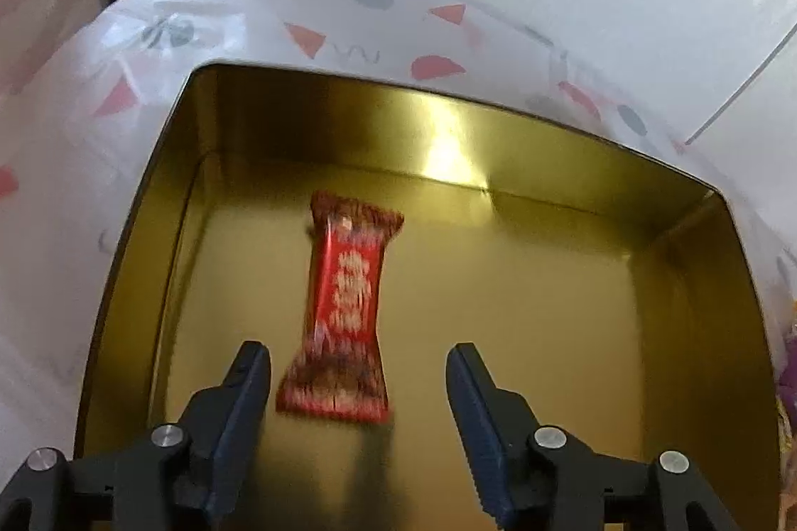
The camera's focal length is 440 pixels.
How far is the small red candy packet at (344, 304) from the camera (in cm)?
16.1
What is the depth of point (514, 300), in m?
0.177
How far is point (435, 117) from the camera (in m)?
0.164
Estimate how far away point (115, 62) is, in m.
0.193
